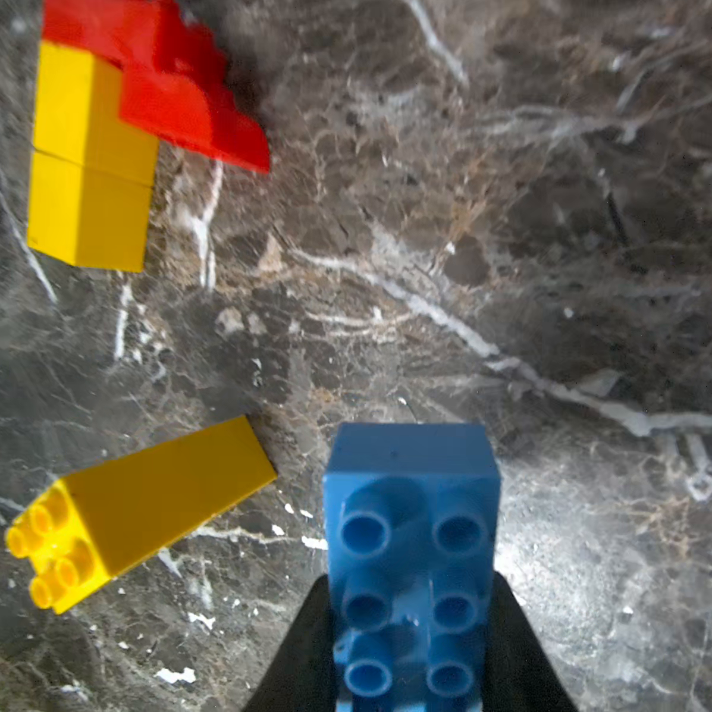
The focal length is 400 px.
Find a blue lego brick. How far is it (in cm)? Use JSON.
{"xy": [410, 477], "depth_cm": 7.1}
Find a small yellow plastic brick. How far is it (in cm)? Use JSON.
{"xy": [125, 507], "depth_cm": 12.7}
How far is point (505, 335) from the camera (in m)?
0.144
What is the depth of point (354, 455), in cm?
7.7
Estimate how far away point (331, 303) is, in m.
0.166
